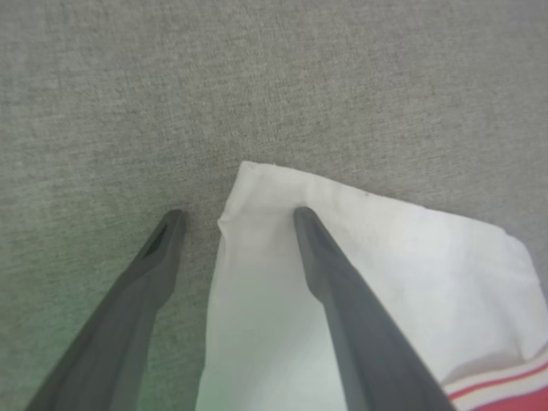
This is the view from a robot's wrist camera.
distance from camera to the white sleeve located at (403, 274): 124 millimeters
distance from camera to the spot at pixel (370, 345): 62 millimeters
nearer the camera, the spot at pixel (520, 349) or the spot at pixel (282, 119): the spot at pixel (282, 119)
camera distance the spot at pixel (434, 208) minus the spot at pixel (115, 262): 30 millimeters
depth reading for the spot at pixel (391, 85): 112 millimeters
